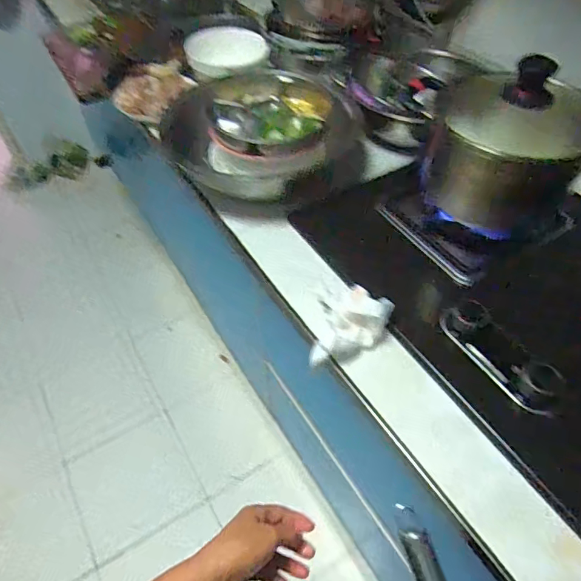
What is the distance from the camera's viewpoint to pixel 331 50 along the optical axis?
96.6cm

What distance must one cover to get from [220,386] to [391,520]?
70.1cm

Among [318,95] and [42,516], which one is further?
[42,516]

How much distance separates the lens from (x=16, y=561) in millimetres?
1216

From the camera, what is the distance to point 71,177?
2237mm

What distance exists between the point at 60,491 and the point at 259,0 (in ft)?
5.128

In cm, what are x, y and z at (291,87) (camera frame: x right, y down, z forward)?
(0.2, -37.3, 84.7)

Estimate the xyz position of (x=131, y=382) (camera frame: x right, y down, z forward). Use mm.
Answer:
(-513, 297, 1490)

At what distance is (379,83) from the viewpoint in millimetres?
938

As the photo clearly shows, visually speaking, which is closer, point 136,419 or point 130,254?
point 136,419

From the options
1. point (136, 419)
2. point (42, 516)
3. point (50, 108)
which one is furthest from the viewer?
point (50, 108)

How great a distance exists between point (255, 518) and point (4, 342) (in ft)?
4.635

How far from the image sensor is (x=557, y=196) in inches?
23.58

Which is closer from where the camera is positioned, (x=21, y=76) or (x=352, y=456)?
(x=352, y=456)

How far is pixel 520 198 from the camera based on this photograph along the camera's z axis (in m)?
0.613

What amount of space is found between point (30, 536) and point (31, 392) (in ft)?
1.358

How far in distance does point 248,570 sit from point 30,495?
110.3 centimetres

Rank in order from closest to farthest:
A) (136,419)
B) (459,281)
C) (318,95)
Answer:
(459,281)
(318,95)
(136,419)

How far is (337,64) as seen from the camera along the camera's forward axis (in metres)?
0.964

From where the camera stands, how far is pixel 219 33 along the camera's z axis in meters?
1.009

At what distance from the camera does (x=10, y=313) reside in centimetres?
163.5

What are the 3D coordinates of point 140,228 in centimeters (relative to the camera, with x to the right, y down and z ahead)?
(-59.9, -24.8, 183.8)

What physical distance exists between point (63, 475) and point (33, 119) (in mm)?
1580
